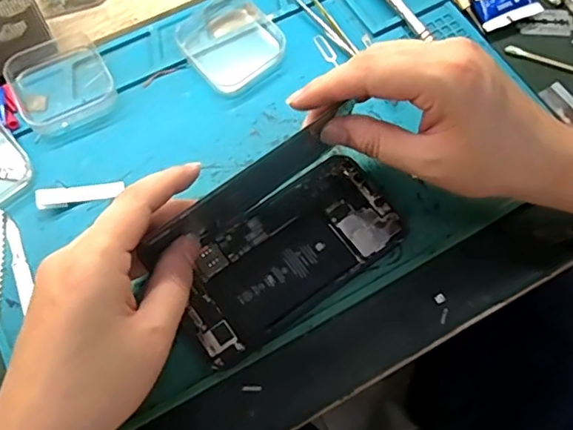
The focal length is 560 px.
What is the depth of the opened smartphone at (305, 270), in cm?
33.7
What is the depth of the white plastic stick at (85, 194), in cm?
35.1
